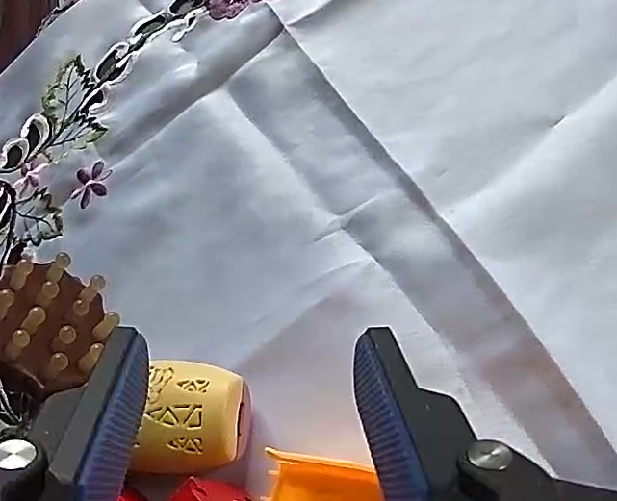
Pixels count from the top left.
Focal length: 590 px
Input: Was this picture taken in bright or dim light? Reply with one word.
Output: Bright
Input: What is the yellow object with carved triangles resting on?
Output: It is resting on a white cloth with embroidered flowers.
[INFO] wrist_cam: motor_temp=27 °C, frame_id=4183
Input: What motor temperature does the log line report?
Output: 27 °C
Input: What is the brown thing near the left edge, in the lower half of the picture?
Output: It looks like the head of a brush with pale, round-tipped bristles.
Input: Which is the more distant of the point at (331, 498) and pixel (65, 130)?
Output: My answer is pixel (65, 130).
